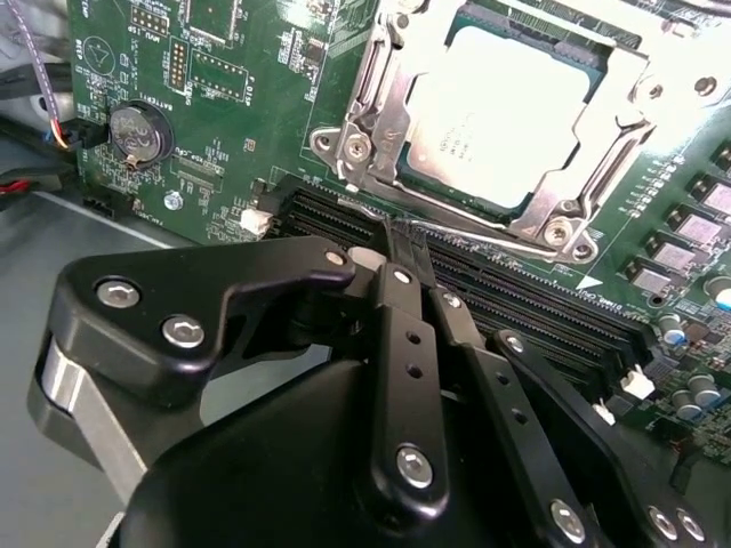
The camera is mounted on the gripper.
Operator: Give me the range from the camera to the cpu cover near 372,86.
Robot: The camera is 0.133 metres from the cpu cover near 372,86.
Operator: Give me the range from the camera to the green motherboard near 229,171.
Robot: The camera is 0.168 metres from the green motherboard near 229,171.
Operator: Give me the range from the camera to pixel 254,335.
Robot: The camera is 0.106 metres from pixel 254,335.
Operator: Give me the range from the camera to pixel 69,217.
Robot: The camera is 0.182 metres from pixel 69,217.
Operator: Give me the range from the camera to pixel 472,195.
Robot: The camera is 0.141 metres from pixel 472,195.
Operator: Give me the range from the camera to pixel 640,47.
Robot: The camera is 0.115 metres from pixel 640,47.
